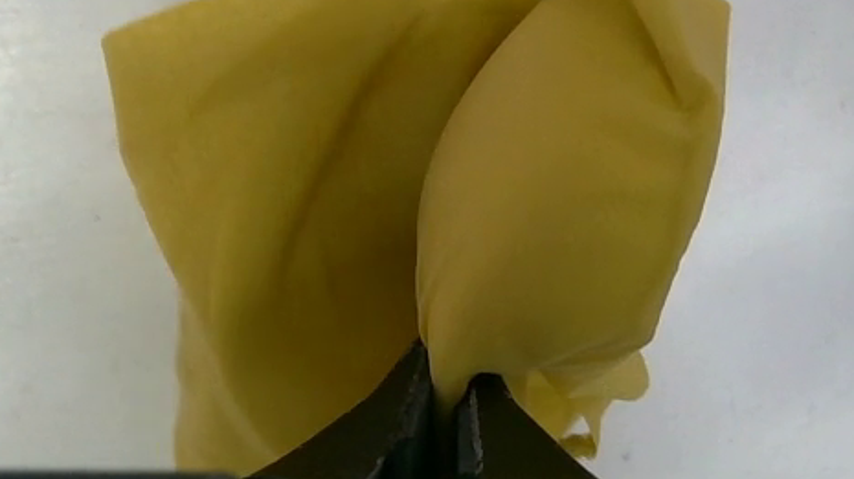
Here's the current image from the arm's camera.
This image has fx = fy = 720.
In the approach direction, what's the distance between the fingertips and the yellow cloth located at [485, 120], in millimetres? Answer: about 18 mm
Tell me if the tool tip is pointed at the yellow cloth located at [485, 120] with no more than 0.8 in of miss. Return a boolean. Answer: false
